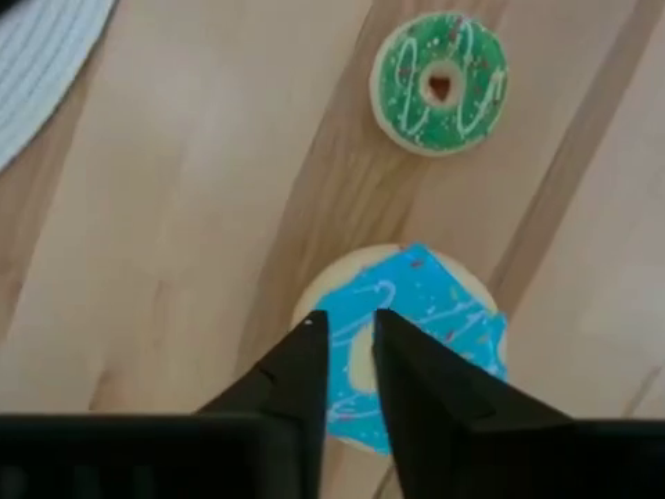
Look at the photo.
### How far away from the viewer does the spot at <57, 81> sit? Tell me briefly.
About 0.163 m.

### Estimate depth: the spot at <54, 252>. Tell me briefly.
Roughly 0.178 m.

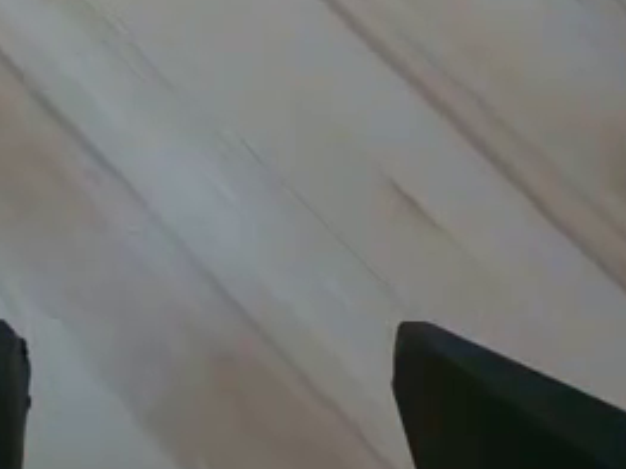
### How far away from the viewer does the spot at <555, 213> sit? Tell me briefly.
About 0.212 m.

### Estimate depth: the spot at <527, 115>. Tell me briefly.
Roughly 0.220 m.

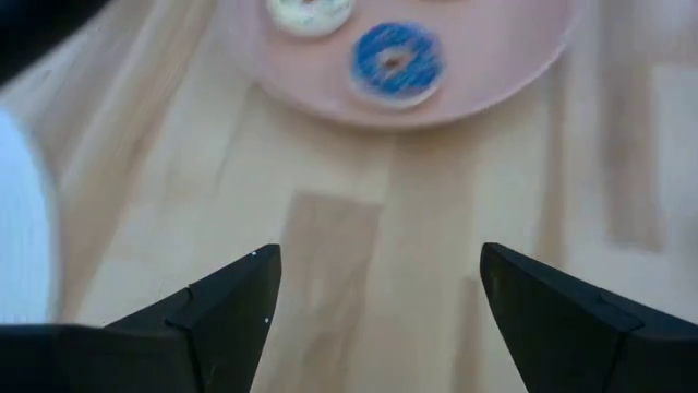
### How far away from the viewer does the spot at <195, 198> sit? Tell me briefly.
About 0.183 m.

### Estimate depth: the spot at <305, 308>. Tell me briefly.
Roughly 0.161 m.

